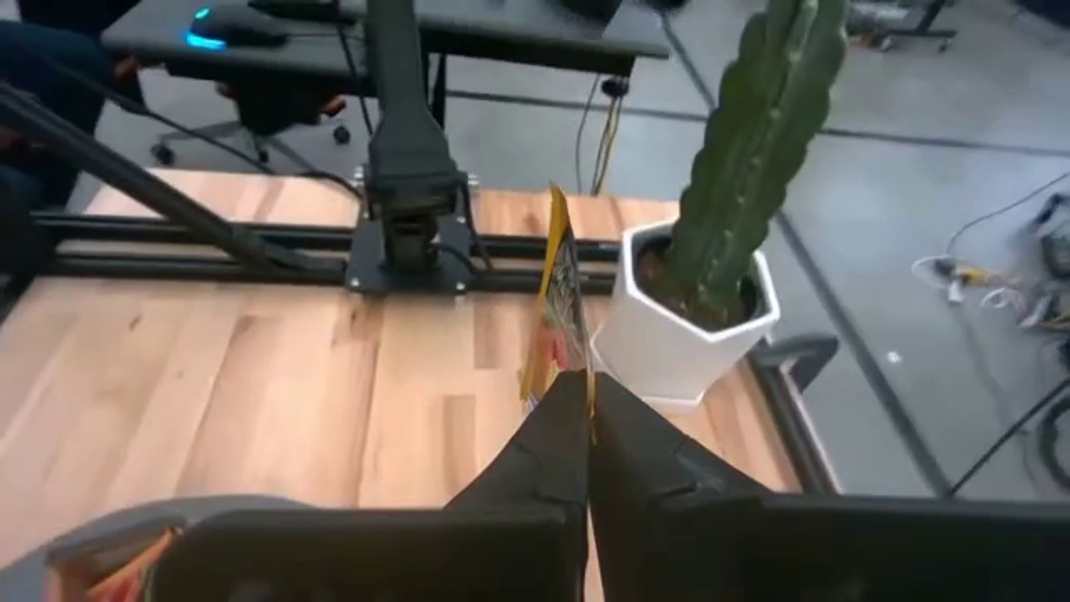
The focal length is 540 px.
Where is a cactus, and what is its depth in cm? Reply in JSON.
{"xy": [766, 119], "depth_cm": 33.1}
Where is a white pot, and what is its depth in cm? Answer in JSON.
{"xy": [666, 358], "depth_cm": 45.3}
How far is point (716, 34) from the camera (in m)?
3.662
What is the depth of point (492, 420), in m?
0.492
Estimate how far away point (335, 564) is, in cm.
3.5
